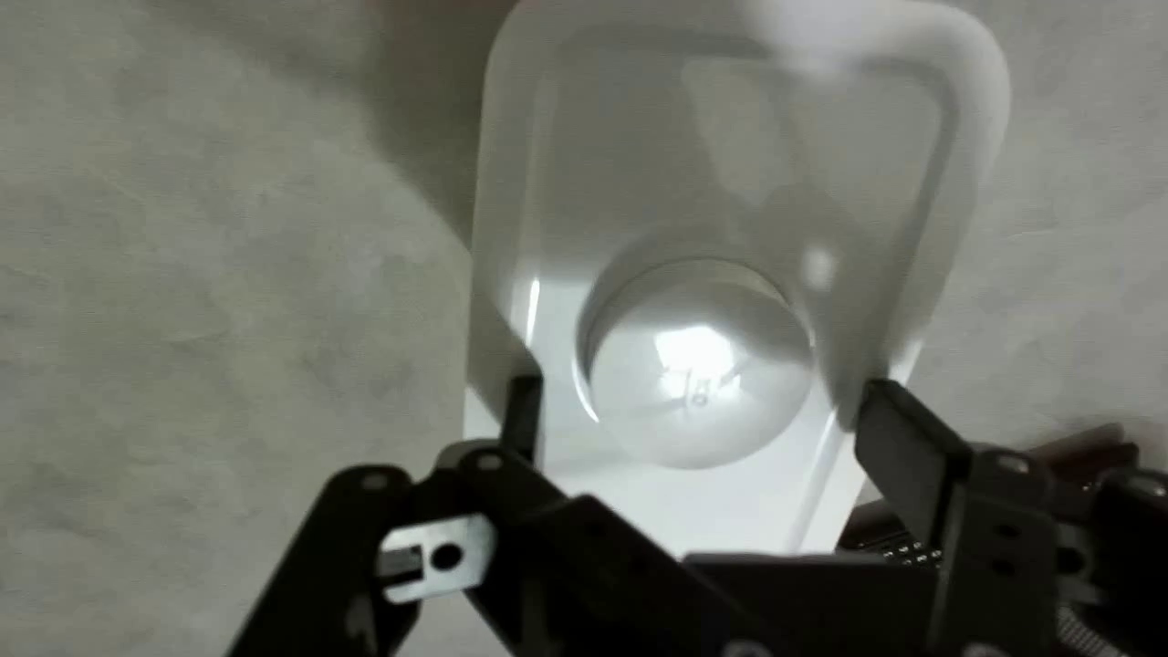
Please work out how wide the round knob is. I'd estimate 5.1 centimeters.
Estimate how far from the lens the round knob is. Approximately 15.2 centimeters.
